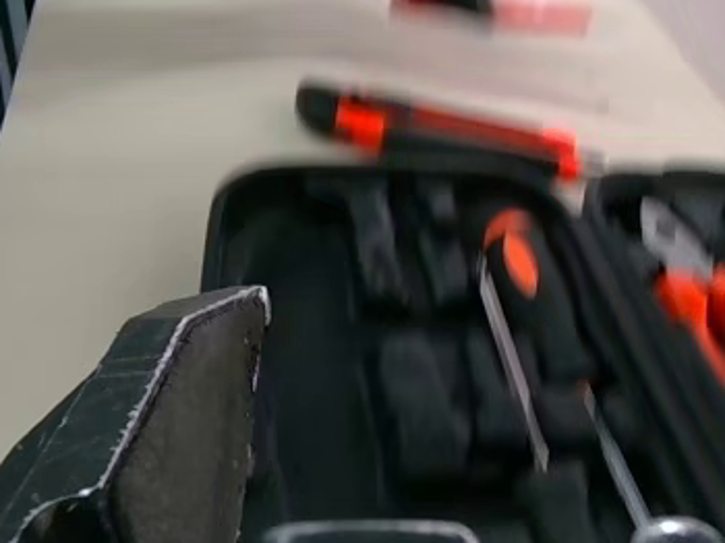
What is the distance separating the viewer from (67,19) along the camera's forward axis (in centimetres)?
42.6

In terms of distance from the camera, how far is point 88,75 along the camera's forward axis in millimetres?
393

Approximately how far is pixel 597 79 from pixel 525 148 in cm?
12.4

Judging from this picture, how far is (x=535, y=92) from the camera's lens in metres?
0.448

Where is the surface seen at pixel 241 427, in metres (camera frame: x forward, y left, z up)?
(0.092, 0.013, -0.017)

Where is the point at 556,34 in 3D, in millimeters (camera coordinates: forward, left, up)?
(511, -123, 151)

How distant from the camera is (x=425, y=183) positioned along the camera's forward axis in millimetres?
332

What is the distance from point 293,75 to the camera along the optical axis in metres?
0.419

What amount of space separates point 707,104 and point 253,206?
0.306 meters

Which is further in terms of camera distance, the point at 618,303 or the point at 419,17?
the point at 419,17

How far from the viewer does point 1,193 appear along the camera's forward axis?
1.072ft

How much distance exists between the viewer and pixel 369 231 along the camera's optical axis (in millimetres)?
305

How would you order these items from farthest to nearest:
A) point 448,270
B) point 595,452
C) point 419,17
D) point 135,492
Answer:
point 419,17 → point 448,270 → point 595,452 → point 135,492

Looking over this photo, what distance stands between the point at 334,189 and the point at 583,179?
140mm

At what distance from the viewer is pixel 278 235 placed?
31.4 cm

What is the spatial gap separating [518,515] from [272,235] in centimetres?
14.2

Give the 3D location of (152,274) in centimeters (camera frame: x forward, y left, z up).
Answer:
(30.4, 7.4, -0.1)

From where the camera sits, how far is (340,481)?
0.239 m

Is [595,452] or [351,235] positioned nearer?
[595,452]

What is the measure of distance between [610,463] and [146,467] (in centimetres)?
20.4

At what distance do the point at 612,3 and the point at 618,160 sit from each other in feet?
0.692

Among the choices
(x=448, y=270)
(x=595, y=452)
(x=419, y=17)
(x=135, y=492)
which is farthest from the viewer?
(x=419, y=17)

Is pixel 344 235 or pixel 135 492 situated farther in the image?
pixel 344 235
